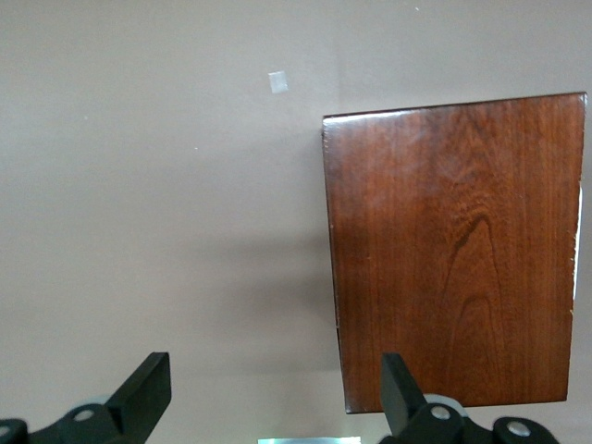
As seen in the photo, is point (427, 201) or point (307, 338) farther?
point (307, 338)

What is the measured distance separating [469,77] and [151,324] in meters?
0.660

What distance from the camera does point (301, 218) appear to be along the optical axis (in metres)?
0.586

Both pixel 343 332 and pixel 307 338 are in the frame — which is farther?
pixel 307 338

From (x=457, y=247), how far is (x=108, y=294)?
1.857 feet

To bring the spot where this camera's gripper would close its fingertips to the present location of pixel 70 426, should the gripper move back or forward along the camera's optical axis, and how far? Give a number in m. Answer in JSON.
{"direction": "back", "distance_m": 0.062}

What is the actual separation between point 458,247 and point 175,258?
44.3cm

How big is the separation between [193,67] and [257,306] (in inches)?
15.64

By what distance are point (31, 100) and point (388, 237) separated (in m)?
0.588

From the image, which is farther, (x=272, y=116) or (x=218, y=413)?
(x=218, y=413)

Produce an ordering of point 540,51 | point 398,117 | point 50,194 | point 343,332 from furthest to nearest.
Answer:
point 50,194
point 540,51
point 343,332
point 398,117

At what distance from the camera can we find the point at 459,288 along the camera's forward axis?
15.12 inches

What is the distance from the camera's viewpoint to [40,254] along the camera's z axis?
0.613 m

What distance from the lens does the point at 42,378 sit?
0.660m

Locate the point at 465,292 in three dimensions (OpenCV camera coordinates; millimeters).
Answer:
(180, 72, 385)

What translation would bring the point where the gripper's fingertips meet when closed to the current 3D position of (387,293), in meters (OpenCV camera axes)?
(0.106, 0.011, 0.223)

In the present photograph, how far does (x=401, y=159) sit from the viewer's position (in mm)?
360

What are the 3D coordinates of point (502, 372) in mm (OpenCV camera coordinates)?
(230, 165, 402)

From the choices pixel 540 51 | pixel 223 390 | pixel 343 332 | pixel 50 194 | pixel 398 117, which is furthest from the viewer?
pixel 223 390

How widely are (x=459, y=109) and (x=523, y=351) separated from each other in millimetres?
274

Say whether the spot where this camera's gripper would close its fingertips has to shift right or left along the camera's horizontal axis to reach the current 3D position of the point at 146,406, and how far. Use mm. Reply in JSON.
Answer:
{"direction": "left", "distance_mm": 45}

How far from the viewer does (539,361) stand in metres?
0.398

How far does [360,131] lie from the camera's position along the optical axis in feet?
1.166

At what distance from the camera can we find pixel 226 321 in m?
0.625

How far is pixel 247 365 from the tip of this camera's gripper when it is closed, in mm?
519

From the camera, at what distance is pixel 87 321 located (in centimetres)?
63.5

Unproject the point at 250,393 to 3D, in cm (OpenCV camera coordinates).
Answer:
(-8.9, 30.6, 65.2)
